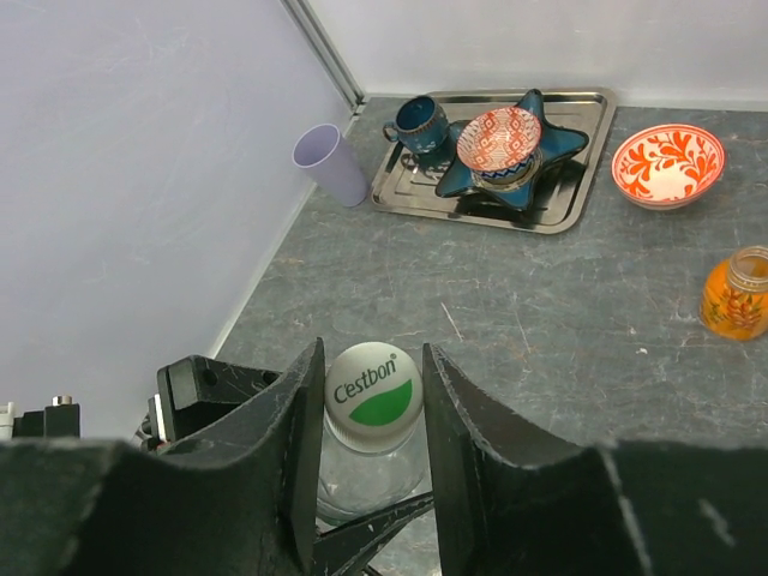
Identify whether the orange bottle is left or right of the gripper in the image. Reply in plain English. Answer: I'd say right.
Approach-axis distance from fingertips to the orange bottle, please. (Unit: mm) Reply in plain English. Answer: About 189 millimetres along the axis.
